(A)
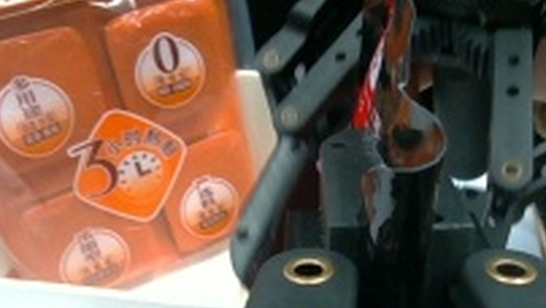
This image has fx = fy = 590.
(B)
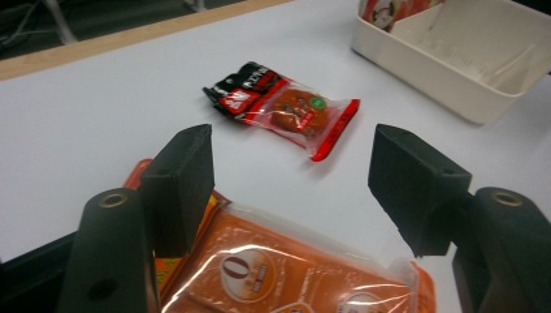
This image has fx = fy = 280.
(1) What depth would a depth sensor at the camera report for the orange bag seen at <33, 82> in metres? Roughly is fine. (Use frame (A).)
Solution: Approximately 0.27 metres
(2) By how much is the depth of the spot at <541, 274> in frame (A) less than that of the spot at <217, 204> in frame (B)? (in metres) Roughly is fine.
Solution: 0.16 metres
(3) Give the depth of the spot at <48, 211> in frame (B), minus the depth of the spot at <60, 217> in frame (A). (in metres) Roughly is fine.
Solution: -0.08 metres
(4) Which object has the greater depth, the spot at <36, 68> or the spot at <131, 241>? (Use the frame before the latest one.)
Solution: The spot at <131, 241>
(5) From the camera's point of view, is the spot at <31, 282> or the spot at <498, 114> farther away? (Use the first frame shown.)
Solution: The spot at <31, 282>
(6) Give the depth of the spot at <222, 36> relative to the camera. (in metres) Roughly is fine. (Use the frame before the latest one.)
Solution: Approximately 0.31 metres
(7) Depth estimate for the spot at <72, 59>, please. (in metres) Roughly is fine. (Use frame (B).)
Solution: Approximately 0.35 metres
